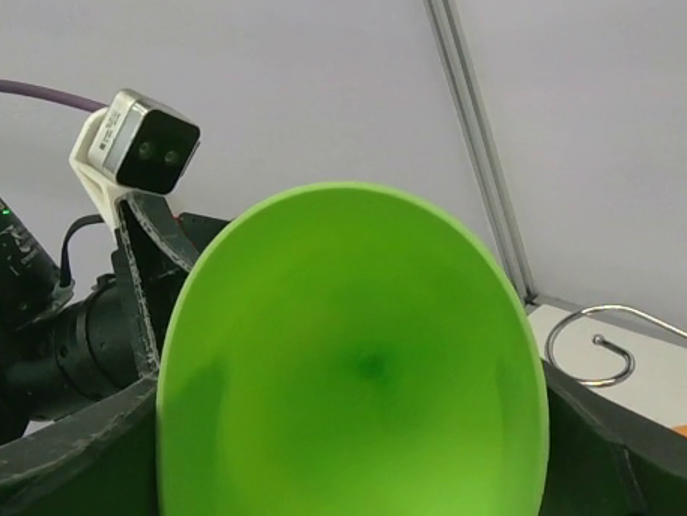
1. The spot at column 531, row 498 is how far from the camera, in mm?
98 mm
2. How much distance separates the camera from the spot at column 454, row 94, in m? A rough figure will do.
0.85 m
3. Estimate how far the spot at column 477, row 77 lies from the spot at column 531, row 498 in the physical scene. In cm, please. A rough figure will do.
81 cm
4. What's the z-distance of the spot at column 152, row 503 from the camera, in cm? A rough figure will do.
10 cm
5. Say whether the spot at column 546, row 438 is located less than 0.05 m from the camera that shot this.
No
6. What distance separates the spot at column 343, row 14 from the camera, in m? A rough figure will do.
0.76 m
